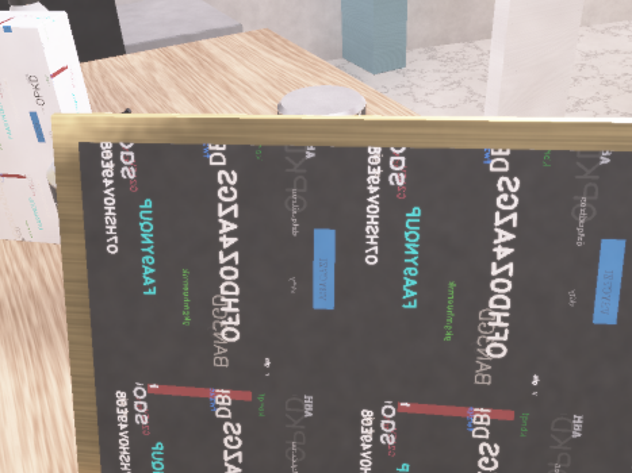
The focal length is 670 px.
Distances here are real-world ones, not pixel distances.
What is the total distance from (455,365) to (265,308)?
62 millimetres

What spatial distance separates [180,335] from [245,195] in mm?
52

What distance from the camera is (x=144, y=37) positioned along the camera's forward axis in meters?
2.210

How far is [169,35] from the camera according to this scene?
2.209m

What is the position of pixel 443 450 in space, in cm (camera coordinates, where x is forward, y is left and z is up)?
(21.4, -4.1, -6.9)

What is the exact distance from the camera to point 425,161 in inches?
7.85

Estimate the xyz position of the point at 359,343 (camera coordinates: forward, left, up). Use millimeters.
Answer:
(212, -14, -34)

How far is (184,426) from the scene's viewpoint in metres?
0.227

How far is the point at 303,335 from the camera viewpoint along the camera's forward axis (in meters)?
0.215

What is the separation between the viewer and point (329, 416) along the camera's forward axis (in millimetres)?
218

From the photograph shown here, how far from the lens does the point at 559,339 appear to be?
0.664 feet

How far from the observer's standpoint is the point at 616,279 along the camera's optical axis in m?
0.197

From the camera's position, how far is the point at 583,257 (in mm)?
197

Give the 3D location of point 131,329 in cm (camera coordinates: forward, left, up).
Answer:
(22.4, 6.1, -3.1)
